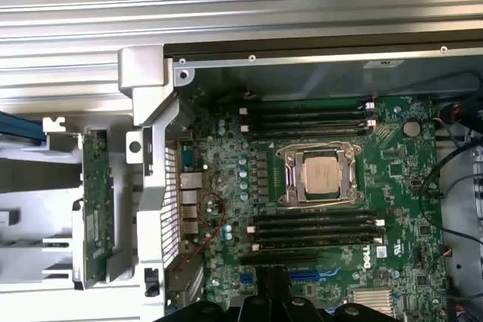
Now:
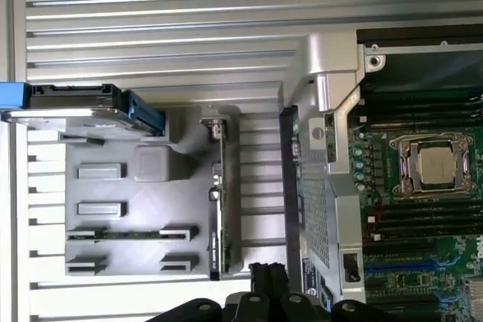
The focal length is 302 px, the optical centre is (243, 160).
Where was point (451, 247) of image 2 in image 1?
[337, 257]
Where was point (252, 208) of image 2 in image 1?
hidden
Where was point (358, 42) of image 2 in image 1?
[166, 56]
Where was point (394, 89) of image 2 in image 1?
[281, 98]
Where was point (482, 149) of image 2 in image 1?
[371, 158]
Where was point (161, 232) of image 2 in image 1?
[44, 241]
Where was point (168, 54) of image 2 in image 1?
[64, 64]
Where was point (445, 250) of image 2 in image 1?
[331, 260]
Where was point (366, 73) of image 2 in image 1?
[175, 87]
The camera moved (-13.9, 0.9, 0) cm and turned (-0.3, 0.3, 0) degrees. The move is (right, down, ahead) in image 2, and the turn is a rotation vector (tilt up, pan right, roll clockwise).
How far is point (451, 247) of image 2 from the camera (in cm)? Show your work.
In image 1: (337, 257)
Lens distortion: small
Without the rotation = (337, 257) rotated by (0.3, -0.3, 0) degrees = (335, 255)
Parallax in x = 335 − 451 = -116 px
Pixels from centre = 335 − 243 = 92 px
Depth = (focal length × move right − pixels from centre × move ahead) ÷ parallax = (302 × (-13.9) − 92 × 0) ÷ (-116) = (-4197.8 − 0) ÷ (-116) = -4197.8 ÷ (-116) = 36.2 cm
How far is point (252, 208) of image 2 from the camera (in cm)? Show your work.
In image 1: hidden, so can't triangulate
Estimated depth ≈ 38.0 cm
